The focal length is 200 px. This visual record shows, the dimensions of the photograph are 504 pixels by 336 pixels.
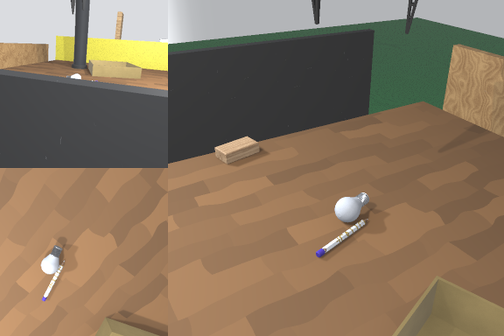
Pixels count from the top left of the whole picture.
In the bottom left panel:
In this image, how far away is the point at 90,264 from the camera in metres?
0.389

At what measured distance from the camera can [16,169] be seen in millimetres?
330

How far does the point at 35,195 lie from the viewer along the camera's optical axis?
0.344 metres

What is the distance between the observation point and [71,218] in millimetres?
363

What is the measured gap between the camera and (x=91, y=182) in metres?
0.354

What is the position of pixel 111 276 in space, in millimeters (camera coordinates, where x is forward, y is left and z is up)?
(401, -52, -49)

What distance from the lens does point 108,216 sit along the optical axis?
372 mm

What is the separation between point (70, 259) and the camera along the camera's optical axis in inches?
15.00

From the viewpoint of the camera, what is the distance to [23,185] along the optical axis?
33.8 centimetres

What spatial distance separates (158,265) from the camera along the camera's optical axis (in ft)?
1.344
